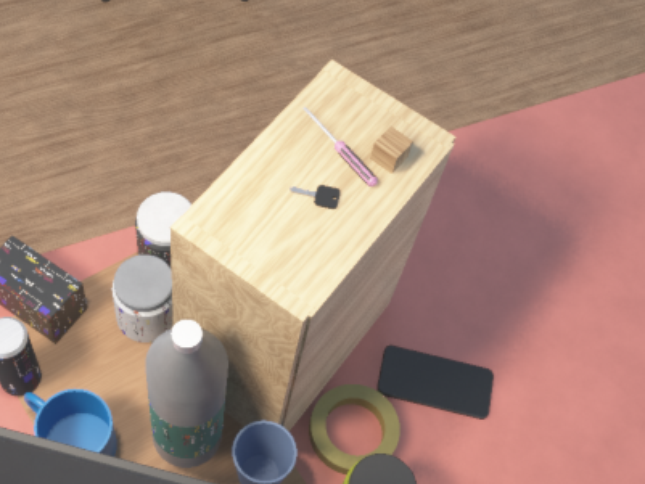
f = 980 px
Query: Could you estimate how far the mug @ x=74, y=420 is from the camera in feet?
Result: 4.0 feet
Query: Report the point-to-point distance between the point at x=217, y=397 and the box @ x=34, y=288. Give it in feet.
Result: 1.1 feet
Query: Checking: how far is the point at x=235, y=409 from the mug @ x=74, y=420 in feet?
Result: 0.7 feet
